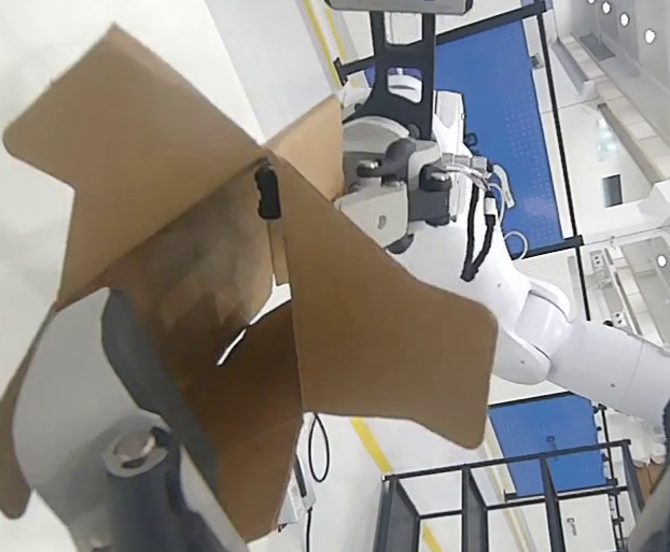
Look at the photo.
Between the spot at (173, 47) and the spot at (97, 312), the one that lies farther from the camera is the spot at (173, 47).
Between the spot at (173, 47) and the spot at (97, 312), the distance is 0.49m.
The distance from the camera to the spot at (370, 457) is 2.19m.
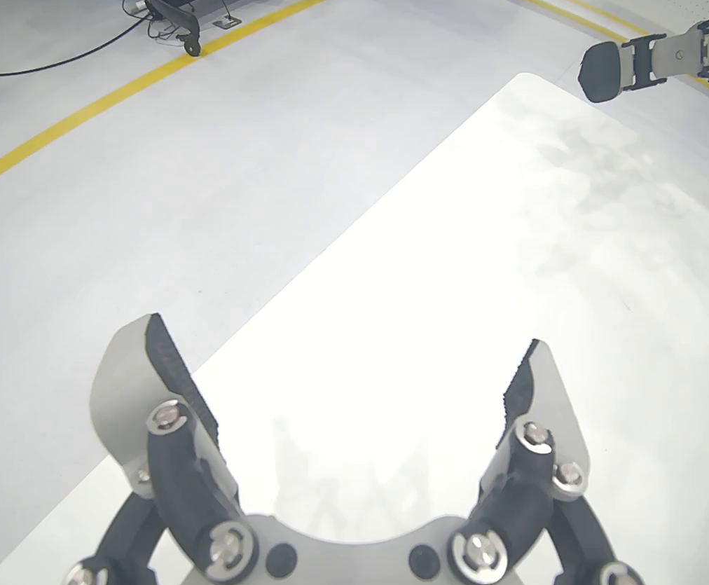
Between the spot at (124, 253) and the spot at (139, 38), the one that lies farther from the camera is the spot at (139, 38).
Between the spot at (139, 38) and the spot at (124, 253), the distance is 1.40m.
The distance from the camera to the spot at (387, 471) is 0.25m.
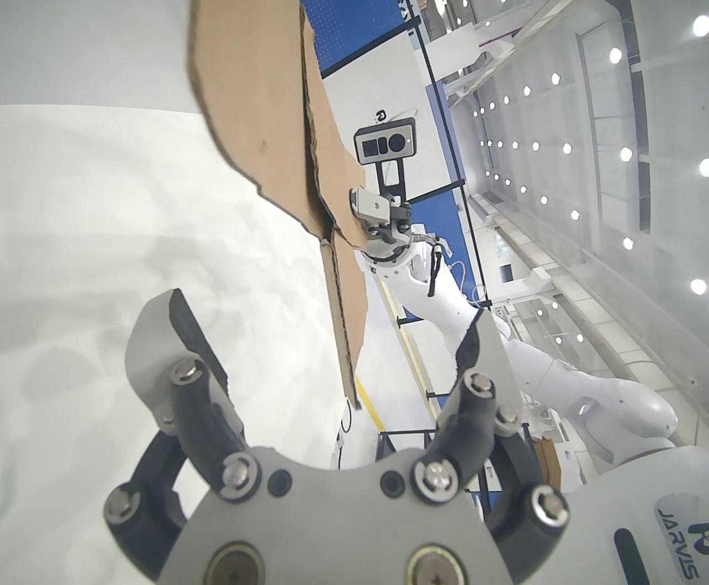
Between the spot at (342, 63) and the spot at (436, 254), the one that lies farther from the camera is the spot at (342, 63).
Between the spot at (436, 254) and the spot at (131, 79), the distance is 1.33m.
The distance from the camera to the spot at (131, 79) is 0.92m.
